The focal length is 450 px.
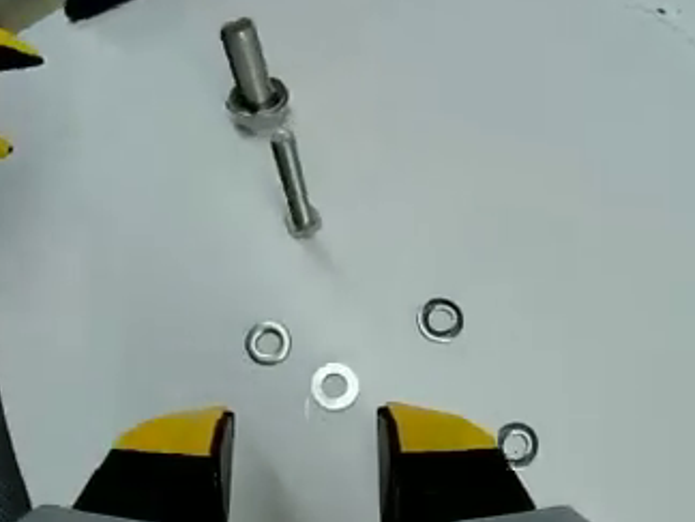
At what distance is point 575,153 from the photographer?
0.785 feet

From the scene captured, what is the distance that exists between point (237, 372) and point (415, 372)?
76 mm

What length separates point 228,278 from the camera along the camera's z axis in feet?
0.699

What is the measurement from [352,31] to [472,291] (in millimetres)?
221

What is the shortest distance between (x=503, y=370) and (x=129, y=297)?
0.181m

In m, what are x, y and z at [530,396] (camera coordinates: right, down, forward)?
(0.080, 0.059, 0.177)

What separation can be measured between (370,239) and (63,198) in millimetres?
196

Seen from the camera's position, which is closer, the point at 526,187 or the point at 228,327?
the point at 228,327

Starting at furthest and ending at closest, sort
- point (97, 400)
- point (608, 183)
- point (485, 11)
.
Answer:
point (485, 11) → point (608, 183) → point (97, 400)

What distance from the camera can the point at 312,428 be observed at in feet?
0.580

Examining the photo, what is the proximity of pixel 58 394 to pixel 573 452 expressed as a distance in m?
0.237

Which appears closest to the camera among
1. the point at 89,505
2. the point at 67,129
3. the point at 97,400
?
the point at 89,505

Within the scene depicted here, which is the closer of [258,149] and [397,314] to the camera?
[397,314]

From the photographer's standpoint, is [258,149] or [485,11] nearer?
[258,149]

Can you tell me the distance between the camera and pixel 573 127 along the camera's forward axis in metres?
0.249

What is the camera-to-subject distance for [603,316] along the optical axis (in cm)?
19.1

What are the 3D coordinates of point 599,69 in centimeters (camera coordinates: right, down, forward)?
(19.3, -13.3, 27.6)

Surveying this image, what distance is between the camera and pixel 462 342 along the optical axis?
19.2cm

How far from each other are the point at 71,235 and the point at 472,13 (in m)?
0.335

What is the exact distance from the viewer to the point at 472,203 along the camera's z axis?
227 millimetres

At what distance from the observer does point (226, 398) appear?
0.604 ft

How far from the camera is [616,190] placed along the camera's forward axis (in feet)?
0.738

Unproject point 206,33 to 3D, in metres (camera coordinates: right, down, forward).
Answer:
(-0.113, -0.189, 0.328)
